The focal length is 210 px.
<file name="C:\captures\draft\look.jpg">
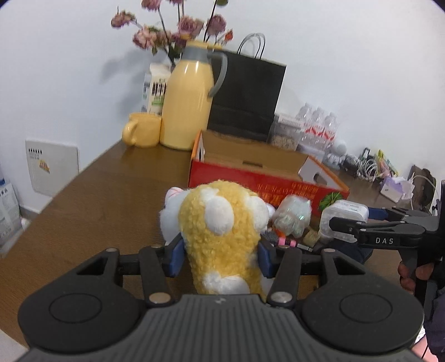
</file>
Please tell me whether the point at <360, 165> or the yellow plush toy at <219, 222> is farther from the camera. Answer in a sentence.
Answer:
In terms of distance to the camera, between the point at <360, 165> and the yellow plush toy at <219, 222> the larger belongs to the point at <360, 165>.
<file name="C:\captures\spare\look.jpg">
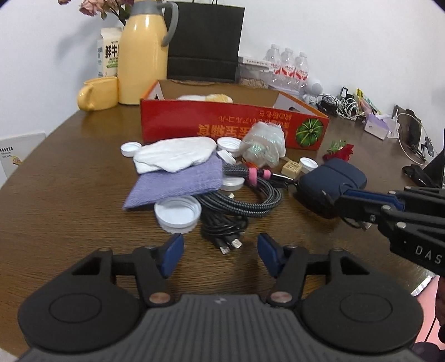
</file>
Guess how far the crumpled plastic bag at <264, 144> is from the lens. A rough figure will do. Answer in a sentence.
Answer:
Seen from the camera, the crumpled plastic bag at <264, 144> lies at a depth of 254 millimetres.
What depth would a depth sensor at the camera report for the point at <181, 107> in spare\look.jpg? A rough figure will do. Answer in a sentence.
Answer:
From the look of it, the point at <181, 107> in spare\look.jpg is 278 millimetres from the camera.
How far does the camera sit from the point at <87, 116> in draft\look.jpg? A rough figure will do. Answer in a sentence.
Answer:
The depth of the point at <87, 116> in draft\look.jpg is 737 millimetres.
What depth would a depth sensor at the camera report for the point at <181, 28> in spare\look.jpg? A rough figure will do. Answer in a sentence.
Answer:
The range from the camera to the point at <181, 28> in spare\look.jpg is 497 millimetres.
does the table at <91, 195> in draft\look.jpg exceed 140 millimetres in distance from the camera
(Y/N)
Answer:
Y
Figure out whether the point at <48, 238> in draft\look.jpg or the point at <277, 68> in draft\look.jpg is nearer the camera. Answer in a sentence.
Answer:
From the camera's viewpoint, the closer of the point at <277, 68> in draft\look.jpg and the point at <48, 238> in draft\look.jpg is the point at <48, 238> in draft\look.jpg.
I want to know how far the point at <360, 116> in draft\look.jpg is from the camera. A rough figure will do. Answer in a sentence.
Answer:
In camera coordinates, the point at <360, 116> in draft\look.jpg has a depth of 777 millimetres.
